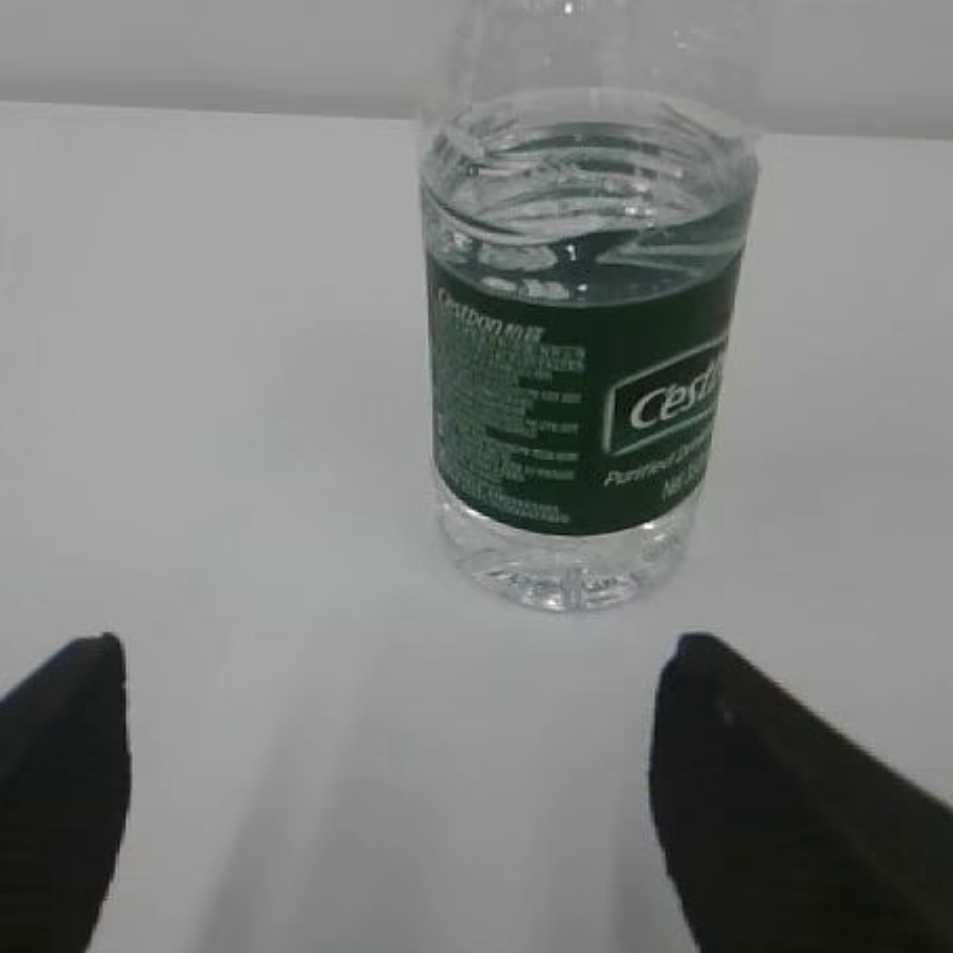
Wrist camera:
Please say distance from gripper finger tip until the bottle @ <590, 137>. Give it in centimetres. Answer: 9.3 centimetres
